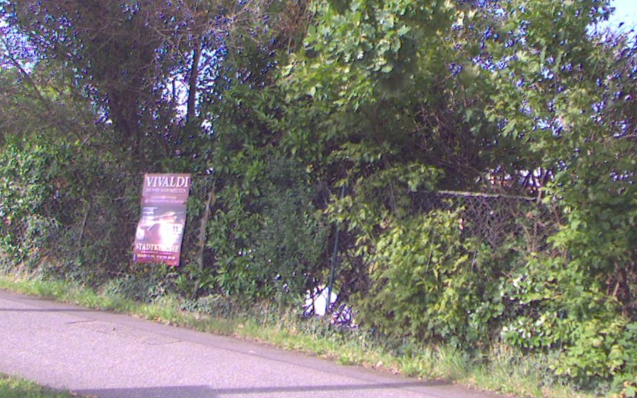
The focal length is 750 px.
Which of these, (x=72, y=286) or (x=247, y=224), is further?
(x=72, y=286)

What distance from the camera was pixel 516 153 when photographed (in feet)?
26.7

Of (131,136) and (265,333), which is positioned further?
(131,136)

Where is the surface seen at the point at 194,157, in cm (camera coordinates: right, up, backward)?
(-179, 57, -1081)

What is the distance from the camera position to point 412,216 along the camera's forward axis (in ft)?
27.7

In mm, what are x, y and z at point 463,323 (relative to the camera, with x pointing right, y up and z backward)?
(1490, -1232, -7625)

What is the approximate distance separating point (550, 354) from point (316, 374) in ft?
7.50

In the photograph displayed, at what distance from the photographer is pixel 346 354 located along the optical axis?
7.87 metres

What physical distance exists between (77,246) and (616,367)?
7496 mm

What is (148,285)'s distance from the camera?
9.93m

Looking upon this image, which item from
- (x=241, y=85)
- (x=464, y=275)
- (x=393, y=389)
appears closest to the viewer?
(x=393, y=389)

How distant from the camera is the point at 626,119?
26.6 feet

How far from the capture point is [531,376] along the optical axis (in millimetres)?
7130

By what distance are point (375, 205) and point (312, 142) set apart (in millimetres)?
1439

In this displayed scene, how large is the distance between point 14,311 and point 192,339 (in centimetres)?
243

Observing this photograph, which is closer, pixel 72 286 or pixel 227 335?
pixel 227 335

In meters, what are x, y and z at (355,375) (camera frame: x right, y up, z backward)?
(0.36, -1.67, -7.25)

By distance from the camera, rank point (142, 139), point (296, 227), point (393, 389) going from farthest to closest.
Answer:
1. point (142, 139)
2. point (296, 227)
3. point (393, 389)

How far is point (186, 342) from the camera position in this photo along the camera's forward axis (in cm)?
799

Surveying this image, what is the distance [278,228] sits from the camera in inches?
357

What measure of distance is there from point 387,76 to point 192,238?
21.0ft

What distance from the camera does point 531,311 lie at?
295 inches

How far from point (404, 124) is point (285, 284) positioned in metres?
2.33
